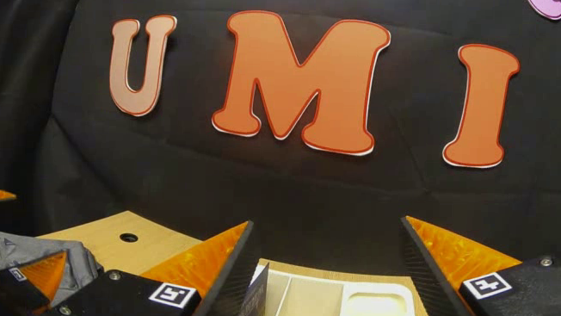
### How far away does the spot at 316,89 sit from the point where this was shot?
51.2 centimetres.

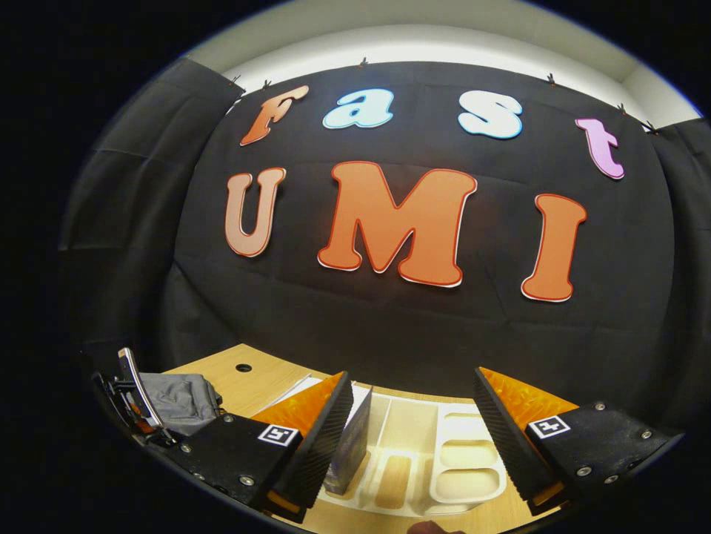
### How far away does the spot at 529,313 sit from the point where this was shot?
43.0 centimetres.

